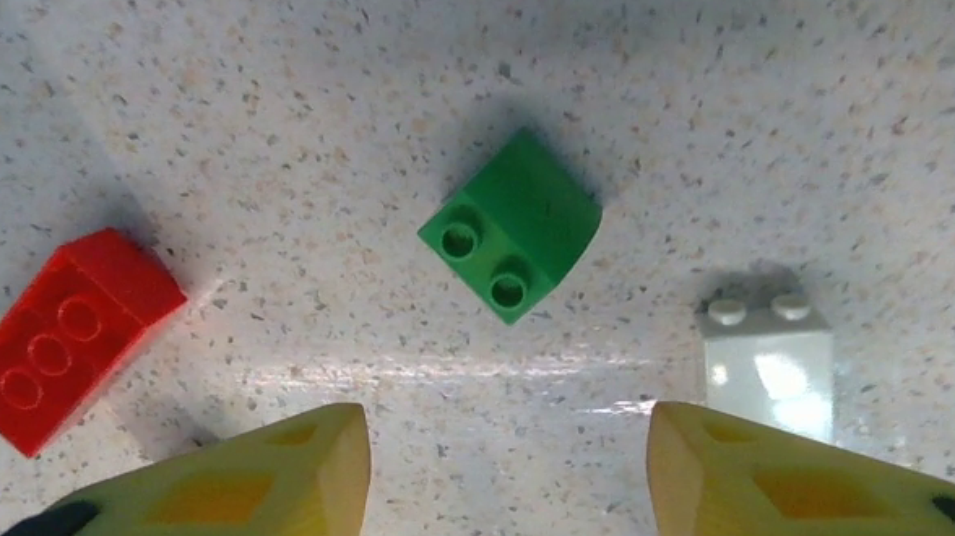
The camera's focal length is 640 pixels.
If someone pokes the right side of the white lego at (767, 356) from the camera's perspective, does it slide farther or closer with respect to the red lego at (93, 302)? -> closer
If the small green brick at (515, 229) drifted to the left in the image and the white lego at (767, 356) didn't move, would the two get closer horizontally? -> no
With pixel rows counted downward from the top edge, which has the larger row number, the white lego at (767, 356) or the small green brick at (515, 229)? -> the white lego
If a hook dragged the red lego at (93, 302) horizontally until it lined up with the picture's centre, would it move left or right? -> right
